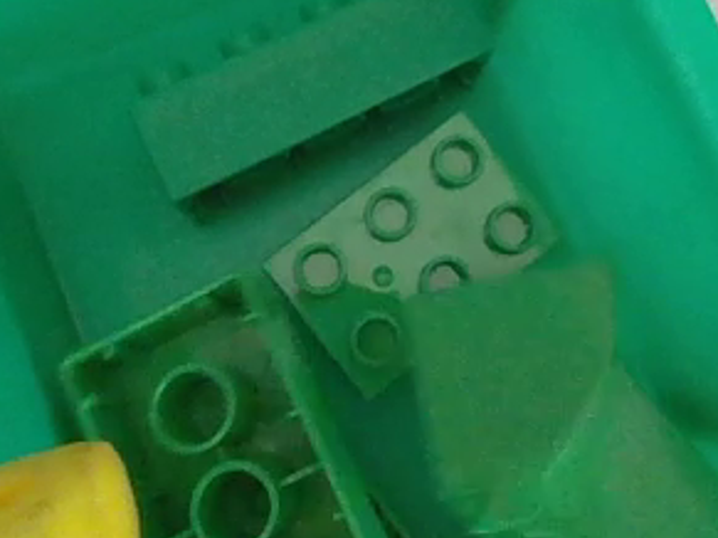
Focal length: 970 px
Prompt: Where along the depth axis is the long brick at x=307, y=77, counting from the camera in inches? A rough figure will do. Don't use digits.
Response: Seven inches.

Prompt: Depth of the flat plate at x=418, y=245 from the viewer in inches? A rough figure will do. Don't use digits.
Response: Seven inches.

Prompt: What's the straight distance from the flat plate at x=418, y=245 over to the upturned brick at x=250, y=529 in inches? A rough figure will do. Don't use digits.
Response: Two inches.

